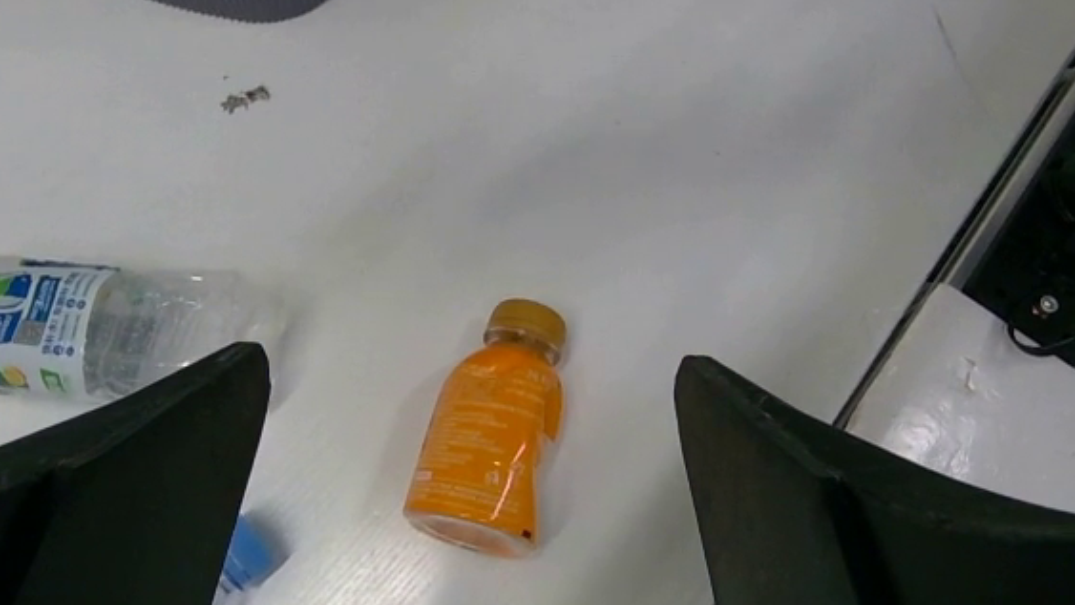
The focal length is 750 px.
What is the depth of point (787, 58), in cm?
47.8
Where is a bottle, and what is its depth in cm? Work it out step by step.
Location: (495, 422)
Opposite edges: (435, 413), (558, 437)
Span in pixels = sqrt((558 - 435)^2 + (437 - 413)^2) = 125 px
Real span ≈ 6.0 cm
Distance from the camera = focal length * real span / span in pixels = 750 * 6.0 / 125 = 36.0 cm
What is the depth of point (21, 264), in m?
0.361
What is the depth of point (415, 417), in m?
0.390
